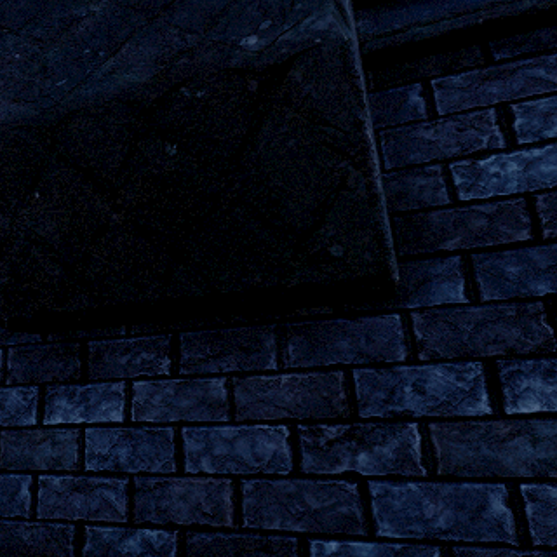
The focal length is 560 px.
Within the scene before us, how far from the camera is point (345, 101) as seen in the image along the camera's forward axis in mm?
1495

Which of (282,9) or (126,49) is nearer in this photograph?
(282,9)

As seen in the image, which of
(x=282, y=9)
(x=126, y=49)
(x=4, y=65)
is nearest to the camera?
(x=282, y=9)

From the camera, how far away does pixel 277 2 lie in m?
1.52

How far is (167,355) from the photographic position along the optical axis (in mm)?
1937

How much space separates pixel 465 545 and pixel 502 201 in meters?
0.94

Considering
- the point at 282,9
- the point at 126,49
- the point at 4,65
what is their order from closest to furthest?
1. the point at 282,9
2. the point at 126,49
3. the point at 4,65

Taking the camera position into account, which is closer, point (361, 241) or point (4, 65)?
point (361, 241)

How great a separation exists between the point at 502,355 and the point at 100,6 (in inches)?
63.9

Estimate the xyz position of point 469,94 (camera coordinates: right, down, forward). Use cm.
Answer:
(60, -60, 186)

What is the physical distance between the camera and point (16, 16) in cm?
180

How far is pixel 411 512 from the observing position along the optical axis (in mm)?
1683

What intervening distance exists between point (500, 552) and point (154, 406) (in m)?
1.03

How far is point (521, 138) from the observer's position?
1.80 m

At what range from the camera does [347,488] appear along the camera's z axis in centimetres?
173

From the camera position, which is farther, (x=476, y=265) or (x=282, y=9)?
(x=476, y=265)

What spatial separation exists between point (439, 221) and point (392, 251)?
0.30 m

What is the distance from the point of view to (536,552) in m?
1.61

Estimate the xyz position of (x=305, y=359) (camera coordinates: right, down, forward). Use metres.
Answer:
(0.07, 0.24, 1.82)

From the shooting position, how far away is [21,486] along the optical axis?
1975 millimetres

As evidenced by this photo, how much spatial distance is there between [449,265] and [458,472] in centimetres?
56

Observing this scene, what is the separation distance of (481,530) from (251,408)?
661 mm

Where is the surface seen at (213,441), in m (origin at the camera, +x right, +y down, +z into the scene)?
(-0.22, 0.50, 1.84)
